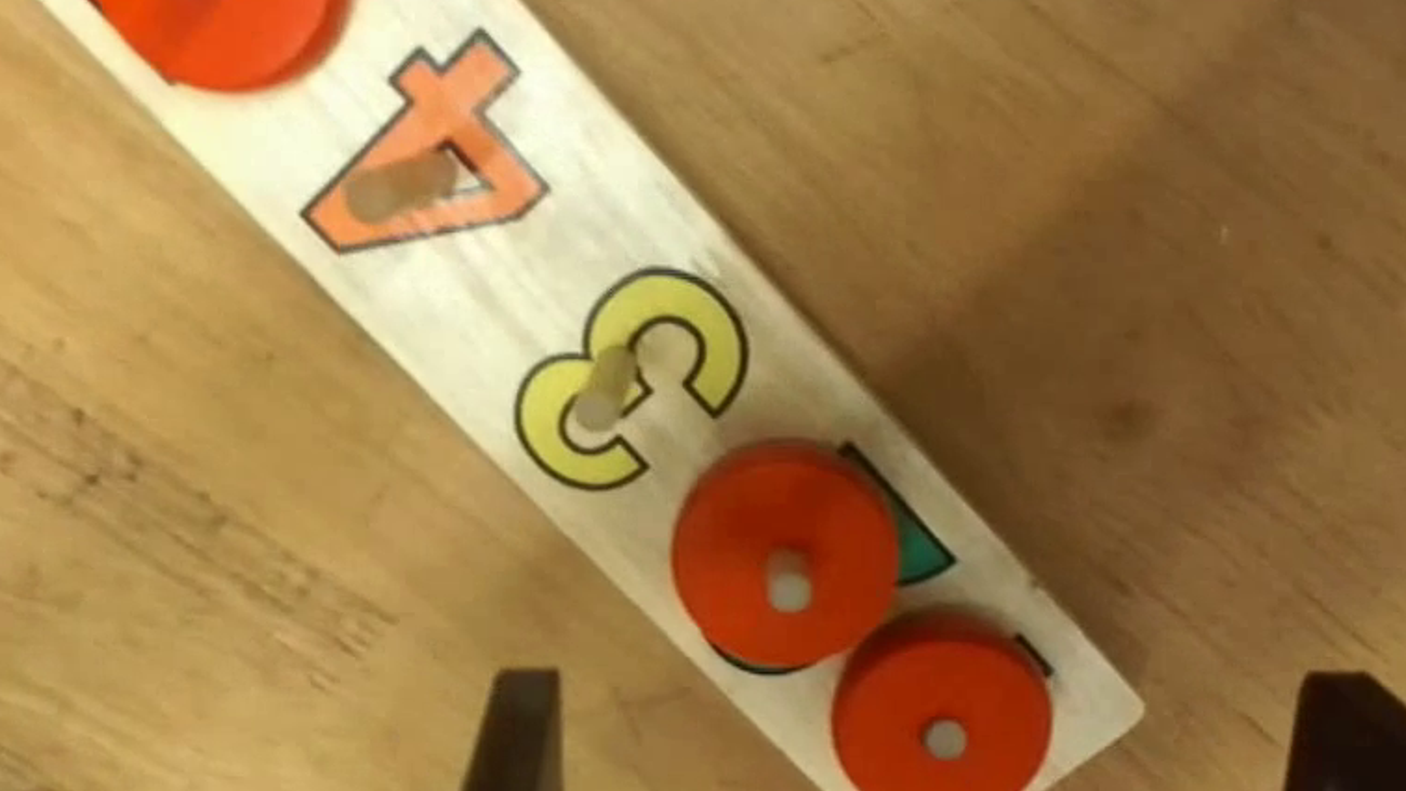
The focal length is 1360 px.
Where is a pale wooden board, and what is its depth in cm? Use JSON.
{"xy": [473, 302], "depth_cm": 22.7}
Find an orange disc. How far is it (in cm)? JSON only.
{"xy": [943, 711], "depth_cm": 22.5}
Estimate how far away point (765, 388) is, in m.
0.221
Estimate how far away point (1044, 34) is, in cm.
21.0
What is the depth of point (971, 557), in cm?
23.0
